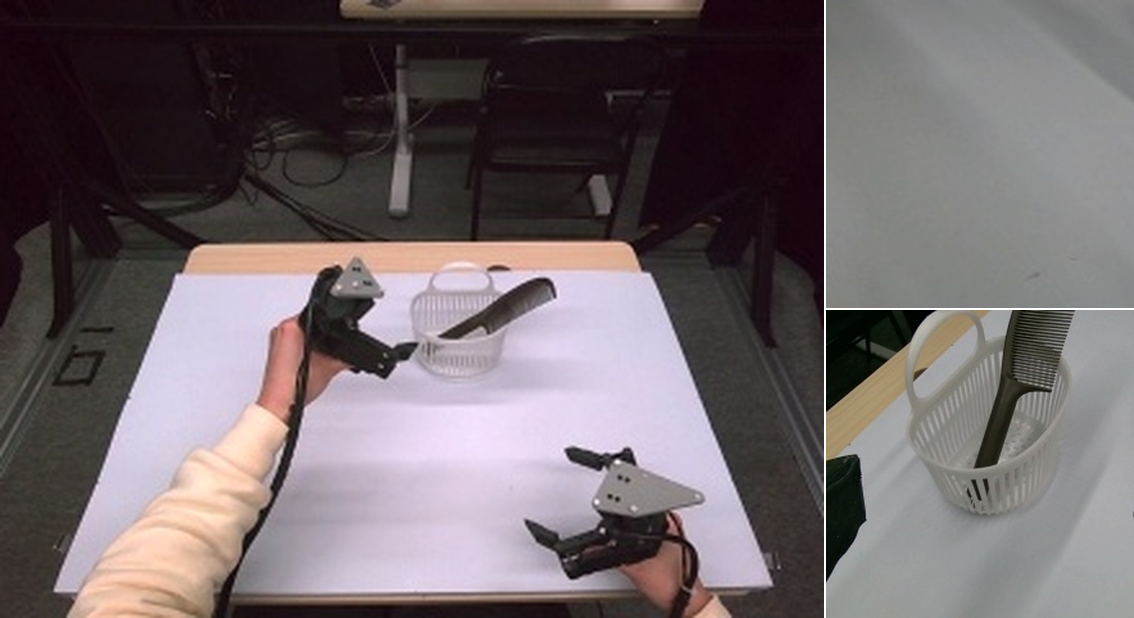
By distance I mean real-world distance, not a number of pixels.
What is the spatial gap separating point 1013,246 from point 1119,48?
0.182 metres

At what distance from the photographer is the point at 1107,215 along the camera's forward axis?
0.201 meters

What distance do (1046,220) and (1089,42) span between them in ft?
0.531

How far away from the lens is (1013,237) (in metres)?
0.189

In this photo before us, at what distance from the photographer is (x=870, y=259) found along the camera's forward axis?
0.176m

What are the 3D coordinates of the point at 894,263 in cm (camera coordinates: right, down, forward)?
(-3.1, 4.0, 17.5)

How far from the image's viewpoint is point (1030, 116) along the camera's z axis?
248 millimetres

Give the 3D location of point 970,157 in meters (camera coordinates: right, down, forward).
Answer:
(-0.004, 0.002, 0.221)

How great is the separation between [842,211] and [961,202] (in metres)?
0.048

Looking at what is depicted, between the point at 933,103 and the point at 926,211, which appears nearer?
the point at 926,211

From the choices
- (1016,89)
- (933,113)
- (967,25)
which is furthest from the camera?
(967,25)

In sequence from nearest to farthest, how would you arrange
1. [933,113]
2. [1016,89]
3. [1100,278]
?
[1100,278]
[933,113]
[1016,89]

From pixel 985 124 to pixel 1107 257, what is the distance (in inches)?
3.60

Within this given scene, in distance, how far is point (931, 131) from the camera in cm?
23.2

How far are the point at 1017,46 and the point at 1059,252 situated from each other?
15.7 cm

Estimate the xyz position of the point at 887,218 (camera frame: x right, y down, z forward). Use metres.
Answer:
(-0.037, 0.026, 0.191)

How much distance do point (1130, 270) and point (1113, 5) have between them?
24.5 cm

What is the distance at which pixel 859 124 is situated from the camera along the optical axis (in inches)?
9.10

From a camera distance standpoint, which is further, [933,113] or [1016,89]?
[1016,89]

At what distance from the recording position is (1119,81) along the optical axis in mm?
281

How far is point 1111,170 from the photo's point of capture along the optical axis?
0.729ft

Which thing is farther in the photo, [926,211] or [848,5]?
[848,5]

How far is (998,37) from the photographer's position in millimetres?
306
